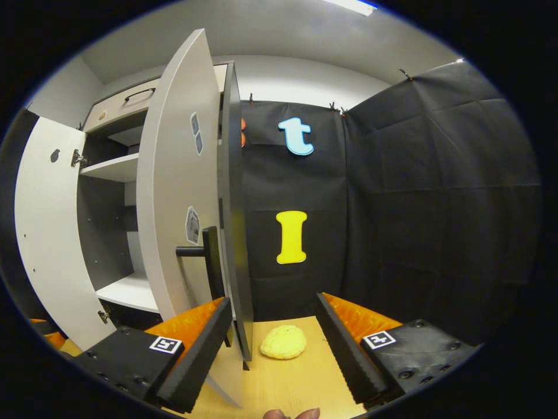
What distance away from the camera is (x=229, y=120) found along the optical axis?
35.0cm

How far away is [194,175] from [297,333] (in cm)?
65.5

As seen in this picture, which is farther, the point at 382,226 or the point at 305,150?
the point at 305,150

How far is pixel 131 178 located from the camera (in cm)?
54.0

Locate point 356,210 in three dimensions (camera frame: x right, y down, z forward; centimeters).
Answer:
(45.4, 0.4, 103.4)

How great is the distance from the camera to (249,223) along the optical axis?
37.15 inches

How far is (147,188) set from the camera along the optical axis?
10.6cm

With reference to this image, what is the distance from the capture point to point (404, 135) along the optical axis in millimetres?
671

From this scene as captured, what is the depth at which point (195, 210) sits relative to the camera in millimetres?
206

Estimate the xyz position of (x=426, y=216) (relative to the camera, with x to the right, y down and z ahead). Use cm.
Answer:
(60.5, 2.8, 59.1)

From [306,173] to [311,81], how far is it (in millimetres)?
1082

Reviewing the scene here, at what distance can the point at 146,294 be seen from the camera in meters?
0.422

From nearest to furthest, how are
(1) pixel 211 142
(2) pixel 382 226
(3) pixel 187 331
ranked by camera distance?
(3) pixel 187 331 → (1) pixel 211 142 → (2) pixel 382 226

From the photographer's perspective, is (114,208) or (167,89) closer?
(167,89)

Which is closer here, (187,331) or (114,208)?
(187,331)

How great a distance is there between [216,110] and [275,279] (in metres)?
0.942

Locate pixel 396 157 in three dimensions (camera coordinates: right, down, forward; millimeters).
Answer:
(568, -281, 740)

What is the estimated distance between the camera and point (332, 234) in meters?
1.069

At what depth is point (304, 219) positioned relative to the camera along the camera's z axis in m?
1.028

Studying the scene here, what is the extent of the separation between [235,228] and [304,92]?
1399 mm

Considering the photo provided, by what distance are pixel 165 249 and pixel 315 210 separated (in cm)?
97.5

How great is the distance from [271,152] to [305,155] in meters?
0.203

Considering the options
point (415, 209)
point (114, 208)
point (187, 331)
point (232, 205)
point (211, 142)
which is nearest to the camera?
point (187, 331)
